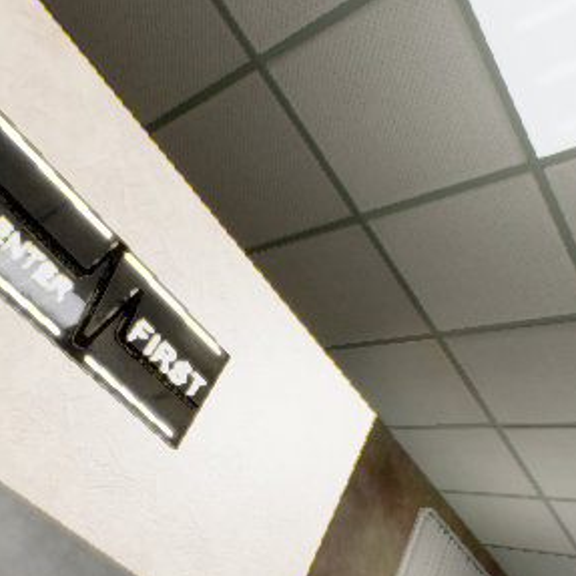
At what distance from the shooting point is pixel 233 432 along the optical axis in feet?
13.7

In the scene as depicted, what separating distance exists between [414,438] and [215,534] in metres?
2.10

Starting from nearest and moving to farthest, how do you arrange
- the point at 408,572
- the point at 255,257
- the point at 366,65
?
the point at 366,65, the point at 255,257, the point at 408,572

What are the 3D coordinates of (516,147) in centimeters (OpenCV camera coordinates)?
(104, -60, 317)

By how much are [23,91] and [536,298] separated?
3.00m

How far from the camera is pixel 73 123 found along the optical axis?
3.76 metres

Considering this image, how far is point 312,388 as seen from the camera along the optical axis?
483 cm

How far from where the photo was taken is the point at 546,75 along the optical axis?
2.91 metres

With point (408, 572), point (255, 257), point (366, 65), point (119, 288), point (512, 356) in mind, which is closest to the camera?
point (366, 65)

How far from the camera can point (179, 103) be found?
3.82 metres

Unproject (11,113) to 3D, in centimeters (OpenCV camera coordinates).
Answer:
(-145, -87, 349)

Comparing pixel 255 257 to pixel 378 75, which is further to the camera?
pixel 255 257

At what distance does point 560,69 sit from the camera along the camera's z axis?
9.41 feet

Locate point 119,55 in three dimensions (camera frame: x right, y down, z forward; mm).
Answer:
(-930, -1219, 3760)

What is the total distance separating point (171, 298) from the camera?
13.0 ft

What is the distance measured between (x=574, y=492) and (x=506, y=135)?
10.3ft

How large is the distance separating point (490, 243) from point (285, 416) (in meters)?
1.86

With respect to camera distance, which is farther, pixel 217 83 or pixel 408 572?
pixel 408 572

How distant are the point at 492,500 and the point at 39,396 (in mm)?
4081

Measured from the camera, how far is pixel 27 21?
145 inches

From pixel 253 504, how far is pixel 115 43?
289 cm

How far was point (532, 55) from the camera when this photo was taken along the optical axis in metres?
2.88

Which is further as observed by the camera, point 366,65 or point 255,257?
point 255,257
